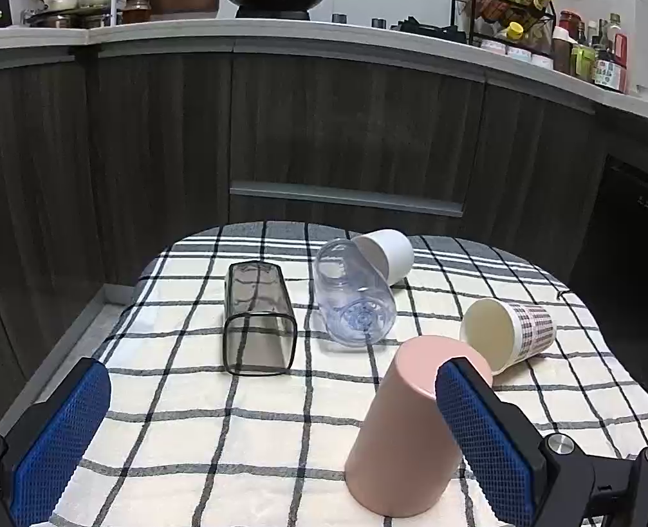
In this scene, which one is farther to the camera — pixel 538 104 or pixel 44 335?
pixel 538 104

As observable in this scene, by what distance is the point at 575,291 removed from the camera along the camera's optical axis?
1002 mm

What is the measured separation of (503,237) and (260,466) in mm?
959

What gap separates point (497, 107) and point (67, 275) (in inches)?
45.01

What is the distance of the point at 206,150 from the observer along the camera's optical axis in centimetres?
88.8

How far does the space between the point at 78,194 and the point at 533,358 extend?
1007 millimetres

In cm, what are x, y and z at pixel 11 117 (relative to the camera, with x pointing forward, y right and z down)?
(54.1, -58.7, -28.0)

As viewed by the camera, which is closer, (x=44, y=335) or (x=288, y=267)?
(x=288, y=267)

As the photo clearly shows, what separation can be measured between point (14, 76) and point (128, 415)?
694 millimetres

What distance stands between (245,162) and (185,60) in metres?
0.29

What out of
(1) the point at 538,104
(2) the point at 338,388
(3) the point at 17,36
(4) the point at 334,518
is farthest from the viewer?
(1) the point at 538,104

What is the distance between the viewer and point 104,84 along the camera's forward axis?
78.9 cm

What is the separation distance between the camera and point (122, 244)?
3.286 feet

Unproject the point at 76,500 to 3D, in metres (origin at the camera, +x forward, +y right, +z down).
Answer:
(0.182, -0.151, 0.156)

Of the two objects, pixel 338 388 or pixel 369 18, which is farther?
pixel 369 18

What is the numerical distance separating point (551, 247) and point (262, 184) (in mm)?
835

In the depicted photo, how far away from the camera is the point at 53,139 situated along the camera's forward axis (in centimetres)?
70.0

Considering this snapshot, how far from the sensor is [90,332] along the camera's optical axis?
3.181 feet

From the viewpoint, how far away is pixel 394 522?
0.21 meters

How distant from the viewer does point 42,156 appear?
0.67 metres

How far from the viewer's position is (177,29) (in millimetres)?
720

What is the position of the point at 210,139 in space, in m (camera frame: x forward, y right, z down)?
(0.876, -0.266, -0.295)

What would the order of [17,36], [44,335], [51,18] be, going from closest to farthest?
[17,36], [44,335], [51,18]
